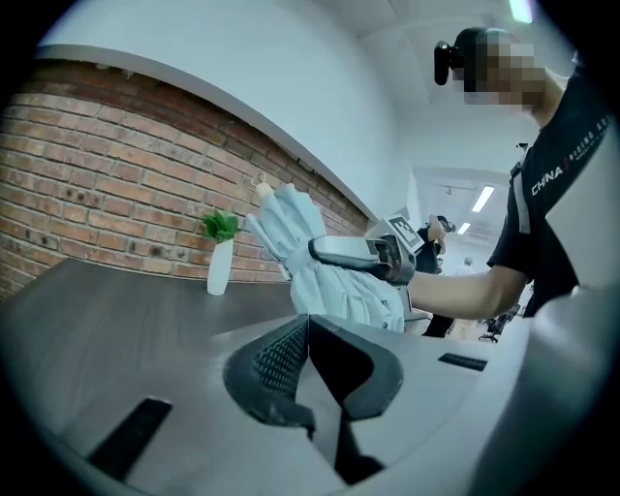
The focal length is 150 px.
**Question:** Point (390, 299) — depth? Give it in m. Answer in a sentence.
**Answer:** It's 0.124 meters away.

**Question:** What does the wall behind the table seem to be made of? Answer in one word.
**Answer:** Brick

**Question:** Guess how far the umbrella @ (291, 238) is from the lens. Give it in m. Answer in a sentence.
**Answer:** It's roughly 0.161 meters from the lens.

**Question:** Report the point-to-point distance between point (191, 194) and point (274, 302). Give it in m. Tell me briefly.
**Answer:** Best guess: 0.542 meters.

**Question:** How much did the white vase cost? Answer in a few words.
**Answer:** Can't tell from the photo

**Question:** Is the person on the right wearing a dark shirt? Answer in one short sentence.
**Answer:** Yes, the person's shirt is dark.

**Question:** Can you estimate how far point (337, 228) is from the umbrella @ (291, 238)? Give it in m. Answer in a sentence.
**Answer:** It comes to 1.007 meters.

